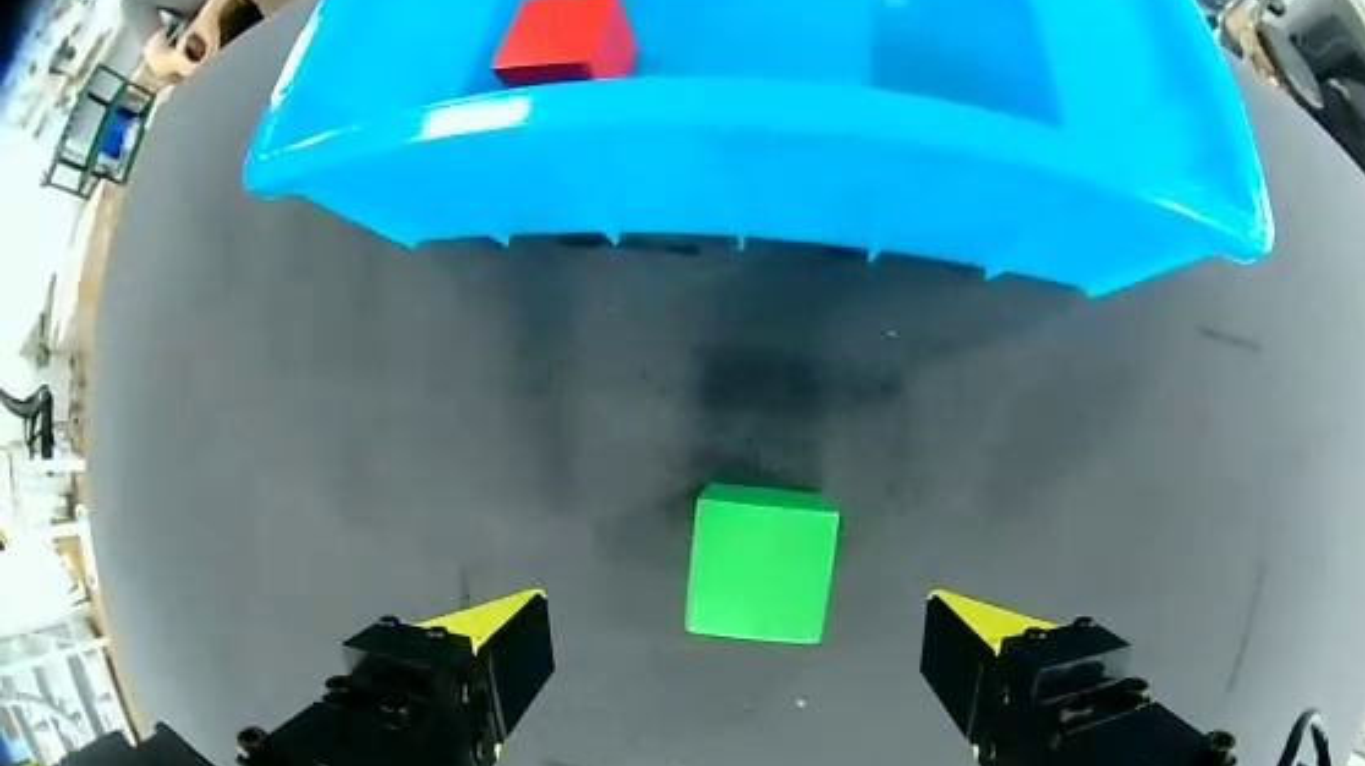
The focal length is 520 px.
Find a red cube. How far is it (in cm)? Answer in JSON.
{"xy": [568, 35], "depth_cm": 10.3}
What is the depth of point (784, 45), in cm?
13.2
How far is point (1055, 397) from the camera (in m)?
0.133
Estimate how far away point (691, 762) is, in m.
0.132
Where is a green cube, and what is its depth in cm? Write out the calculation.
Pixel: (759, 561)
Endpoints: (690, 557), (832, 572)
Apparent size = sqrt((832 - 690)**2 + (572 - 557)**2) = 143 px
Actual size ~ 3.0 cm
Depth = focal length * actual size / apparent size = 520 * 3.0 / 143 = 10.9 cm
